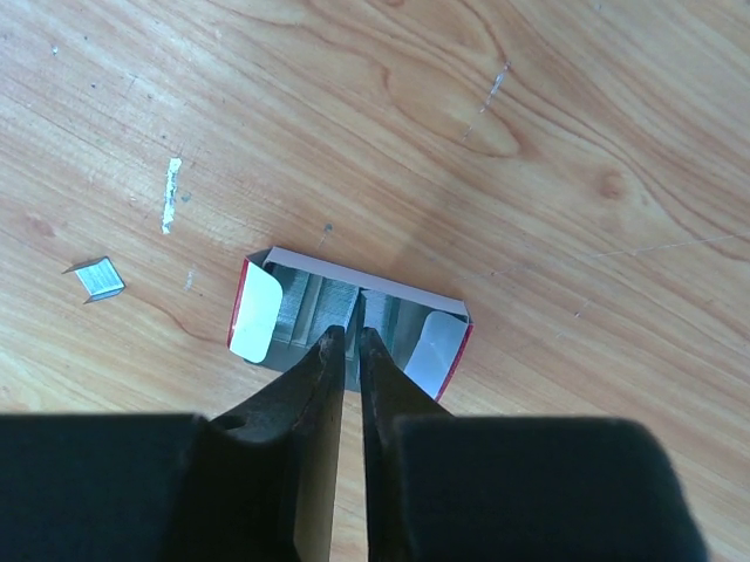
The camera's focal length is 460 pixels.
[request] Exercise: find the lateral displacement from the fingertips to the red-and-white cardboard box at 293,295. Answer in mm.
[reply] It's 19 mm left.
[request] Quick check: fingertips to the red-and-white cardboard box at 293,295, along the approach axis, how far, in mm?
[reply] 9 mm more.
